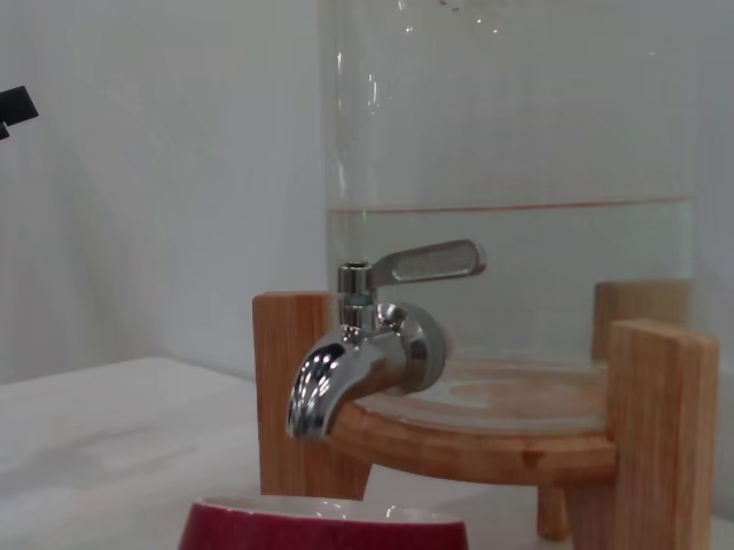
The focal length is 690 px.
Prompt: in the picture how much farther away point (90, 340) is than point (704, 217)
(Unit: cm) No need to be exact.
Response: 53 centimeters.

Prompt: Guess how far point (185, 241) is from the lens. (Unit: cm) No need to be exact.
Response: 73 centimeters.

Prompt: What distance separates point (466, 476) from the camera? (Unit: cm) No need to be exact.
Response: 23 centimeters.

Prompt: Give me the depth of point (65, 386). (Unit: cm) No need to be exact.
Response: 70 centimeters.

